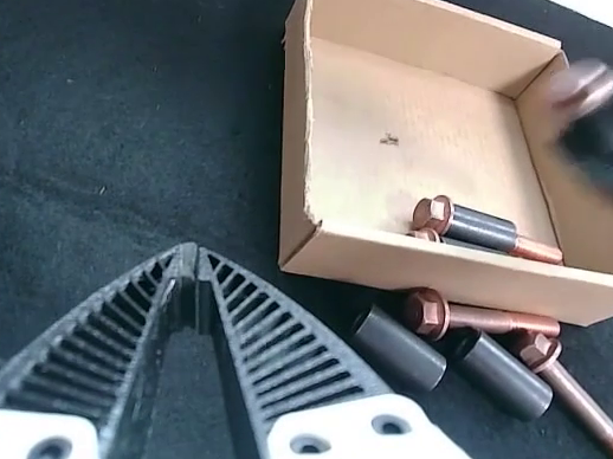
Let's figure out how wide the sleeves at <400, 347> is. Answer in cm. 2.2
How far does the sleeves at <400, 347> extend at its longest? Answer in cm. 4.8
